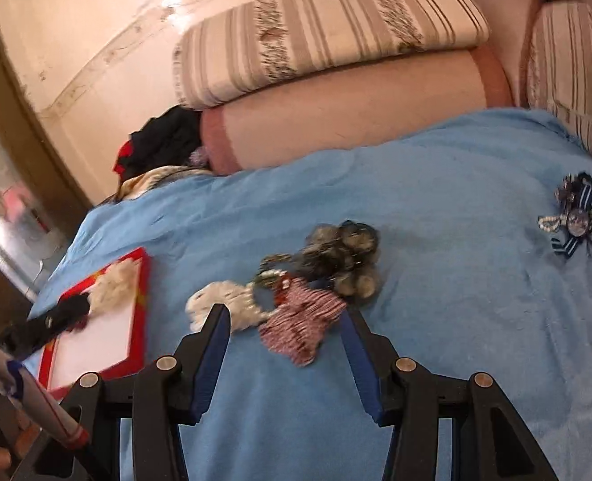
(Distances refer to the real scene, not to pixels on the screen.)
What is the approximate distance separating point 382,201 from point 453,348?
23.6 centimetres

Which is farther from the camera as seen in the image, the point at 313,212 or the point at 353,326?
the point at 313,212

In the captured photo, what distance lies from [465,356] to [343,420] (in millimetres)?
121

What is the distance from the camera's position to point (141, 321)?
0.345 metres

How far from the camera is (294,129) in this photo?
22.86 inches

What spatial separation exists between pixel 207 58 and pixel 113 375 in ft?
2.147

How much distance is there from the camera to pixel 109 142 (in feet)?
3.142

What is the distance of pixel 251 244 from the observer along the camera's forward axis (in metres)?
0.398

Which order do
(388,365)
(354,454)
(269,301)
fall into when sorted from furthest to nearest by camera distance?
(269,301) > (354,454) > (388,365)

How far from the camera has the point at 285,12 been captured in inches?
18.46

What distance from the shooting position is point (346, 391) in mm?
214

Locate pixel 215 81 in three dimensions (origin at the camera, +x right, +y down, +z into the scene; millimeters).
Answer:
(-173, -350, 509)

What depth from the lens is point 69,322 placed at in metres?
0.139

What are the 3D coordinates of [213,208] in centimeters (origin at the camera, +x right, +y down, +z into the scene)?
(-16.5, -6.3, 52.8)

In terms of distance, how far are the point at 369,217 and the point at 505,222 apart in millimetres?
191

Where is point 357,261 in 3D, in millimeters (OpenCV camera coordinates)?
(63, 21, 275)

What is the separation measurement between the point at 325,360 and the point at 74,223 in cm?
133.1

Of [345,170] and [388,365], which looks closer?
[388,365]

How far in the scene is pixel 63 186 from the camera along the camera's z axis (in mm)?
927

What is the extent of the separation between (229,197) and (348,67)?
383mm

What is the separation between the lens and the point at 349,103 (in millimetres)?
530

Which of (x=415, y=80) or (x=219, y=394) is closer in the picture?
(x=219, y=394)

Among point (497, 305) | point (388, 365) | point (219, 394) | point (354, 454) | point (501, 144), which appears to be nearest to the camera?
point (388, 365)
